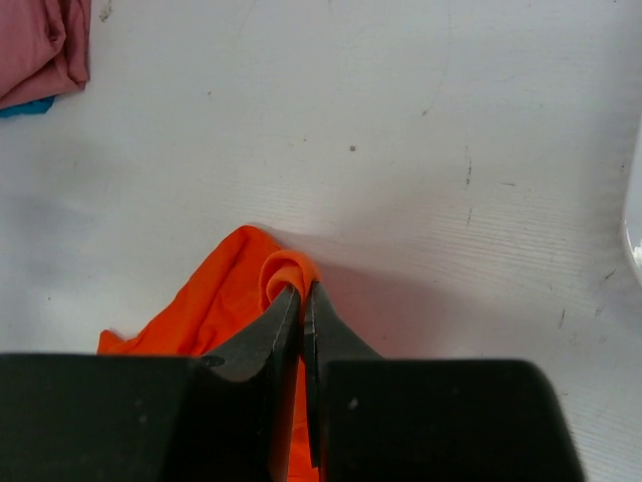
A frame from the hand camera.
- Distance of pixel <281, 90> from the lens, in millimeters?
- approx. 422 mm
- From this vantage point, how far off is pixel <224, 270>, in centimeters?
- approx. 42.4 cm
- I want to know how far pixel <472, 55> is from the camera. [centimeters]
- approx. 33.3 cm
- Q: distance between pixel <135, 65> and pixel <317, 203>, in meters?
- approx. 0.356 m
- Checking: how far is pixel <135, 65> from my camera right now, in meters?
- approx. 0.538 m
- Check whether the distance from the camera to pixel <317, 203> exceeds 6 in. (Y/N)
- Y
